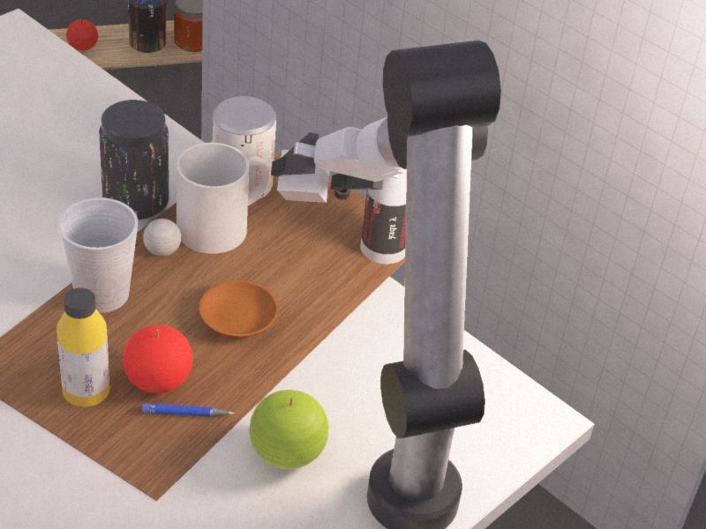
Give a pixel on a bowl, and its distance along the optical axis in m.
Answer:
(238, 309), 1.518 m

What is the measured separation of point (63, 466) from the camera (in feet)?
4.414

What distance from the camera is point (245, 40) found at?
2.184 metres

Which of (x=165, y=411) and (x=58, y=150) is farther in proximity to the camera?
(x=58, y=150)

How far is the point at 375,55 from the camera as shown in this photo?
197.6cm

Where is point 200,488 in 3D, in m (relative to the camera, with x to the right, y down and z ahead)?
(-0.148, 0.218, 1.340)

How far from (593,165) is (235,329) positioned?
0.552 m

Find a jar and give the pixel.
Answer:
(135, 156)

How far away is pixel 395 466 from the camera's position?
1295 mm

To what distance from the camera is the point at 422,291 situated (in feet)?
3.826

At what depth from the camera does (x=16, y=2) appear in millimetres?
3034

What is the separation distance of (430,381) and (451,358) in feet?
0.092

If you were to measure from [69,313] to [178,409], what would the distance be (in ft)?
0.513

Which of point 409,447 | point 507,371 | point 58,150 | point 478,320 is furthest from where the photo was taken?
point 478,320

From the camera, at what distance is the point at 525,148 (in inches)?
72.53

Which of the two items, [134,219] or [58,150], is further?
[58,150]

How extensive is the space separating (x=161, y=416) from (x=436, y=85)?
51.4 cm

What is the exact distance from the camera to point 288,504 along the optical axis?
1334 millimetres

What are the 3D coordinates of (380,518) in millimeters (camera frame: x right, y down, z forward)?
(27, 244, 1317)
